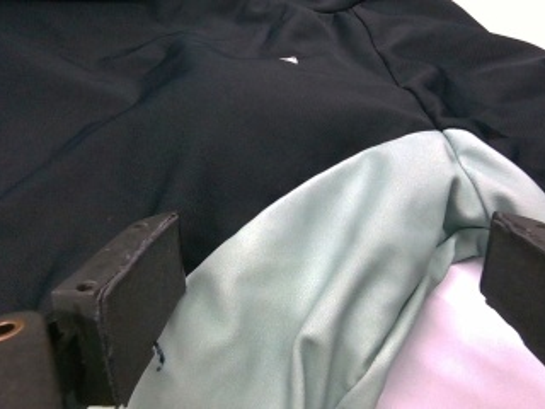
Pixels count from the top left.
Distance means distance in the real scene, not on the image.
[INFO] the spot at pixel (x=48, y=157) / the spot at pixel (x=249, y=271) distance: 9.6 cm
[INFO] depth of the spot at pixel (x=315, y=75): 14.6 cm
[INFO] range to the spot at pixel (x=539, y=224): 7.6 cm
